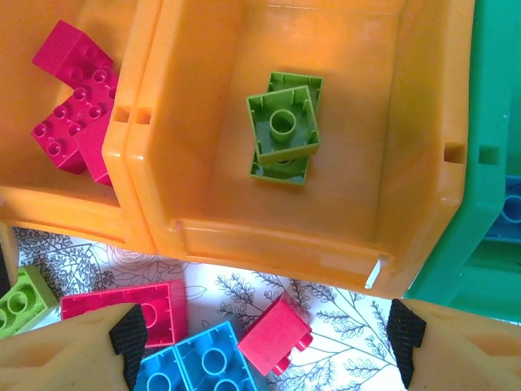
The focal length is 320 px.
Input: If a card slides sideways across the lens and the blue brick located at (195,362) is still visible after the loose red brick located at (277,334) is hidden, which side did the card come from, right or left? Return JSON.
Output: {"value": "right"}
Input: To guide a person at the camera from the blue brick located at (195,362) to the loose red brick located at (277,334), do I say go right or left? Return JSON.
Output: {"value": "right"}
